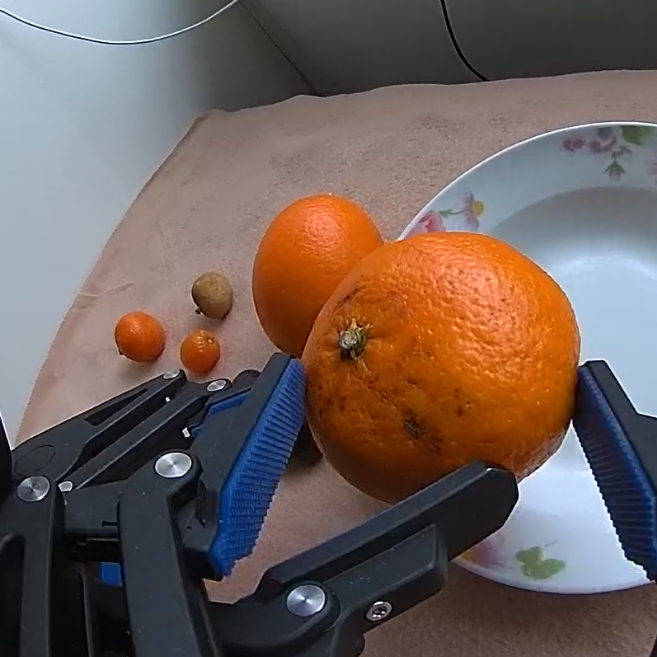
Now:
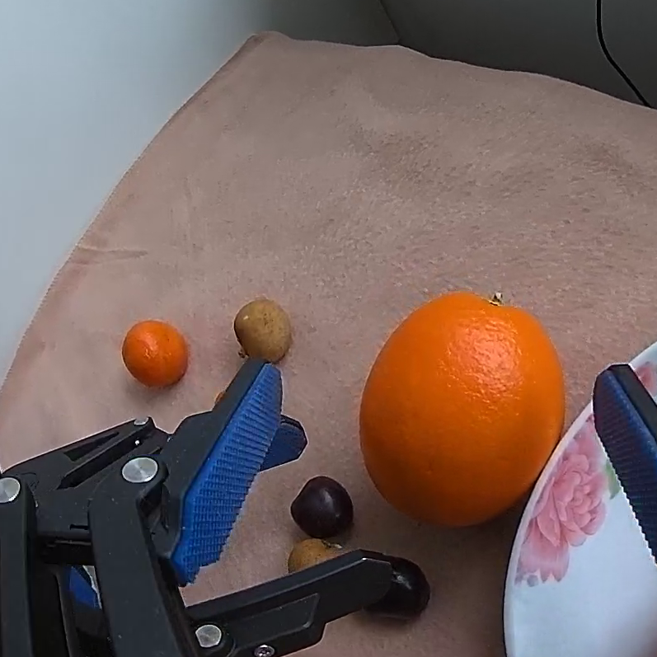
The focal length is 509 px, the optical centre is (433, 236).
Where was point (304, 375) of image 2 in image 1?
[244, 319]
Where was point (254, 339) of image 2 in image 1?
[204, 296]
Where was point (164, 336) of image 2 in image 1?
[145, 319]
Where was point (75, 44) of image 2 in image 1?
[62, 133]
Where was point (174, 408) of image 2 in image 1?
[156, 375]
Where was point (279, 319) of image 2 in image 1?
[222, 281]
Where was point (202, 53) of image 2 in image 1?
[161, 134]
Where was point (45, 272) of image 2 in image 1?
[54, 318]
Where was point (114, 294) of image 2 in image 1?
[110, 319]
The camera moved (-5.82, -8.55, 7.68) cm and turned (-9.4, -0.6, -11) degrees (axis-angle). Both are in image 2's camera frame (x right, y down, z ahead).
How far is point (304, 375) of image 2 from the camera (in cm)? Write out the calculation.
Match in image 1: (244, 319)
Lens distortion: too large to triangulate
Estimated depth ~ 22.3 cm
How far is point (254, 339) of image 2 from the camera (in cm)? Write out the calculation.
Match in image 1: (204, 296)
Lens distortion: too large to triangulate
Estimated depth ~ 21.9 cm
